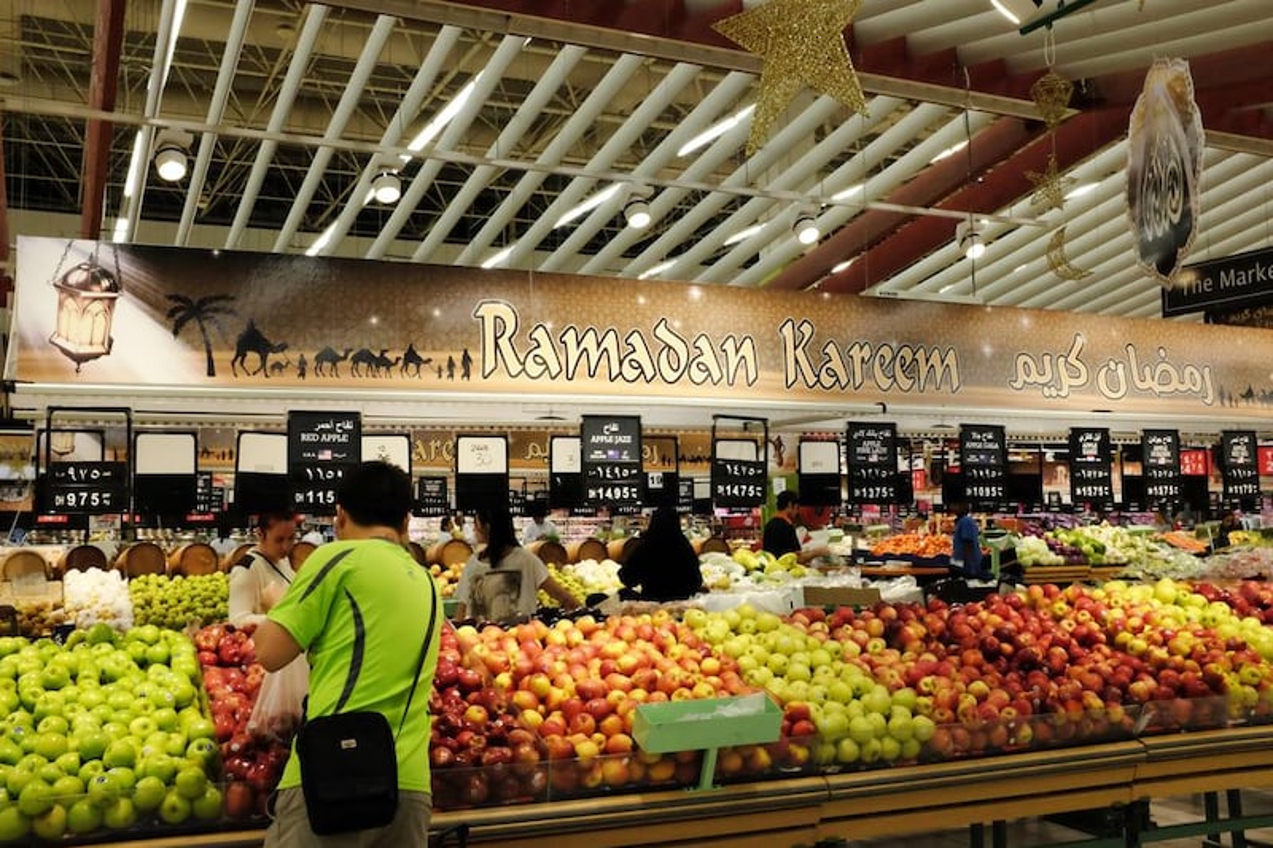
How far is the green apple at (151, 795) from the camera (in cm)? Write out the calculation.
Endpoints: (149, 775), (149, 811)
Real size ~ 10.4 cm
Size in pixels = 811 - 775 = 36 px
Focal length ~ 1070 px
Distance = focal length * real size / size in pixels = 1070 * 10.4 / 36 = 309.1 cm
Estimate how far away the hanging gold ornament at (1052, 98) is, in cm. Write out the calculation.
Endpoints: (1051, 70), (1051, 127)
Real size ~ 32.9 cm
Size in pixels = 127 - 70 = 57 px
Distance = focal length * real size / size in pixels = 1070 * 32.9 / 57 = 617.6 cm
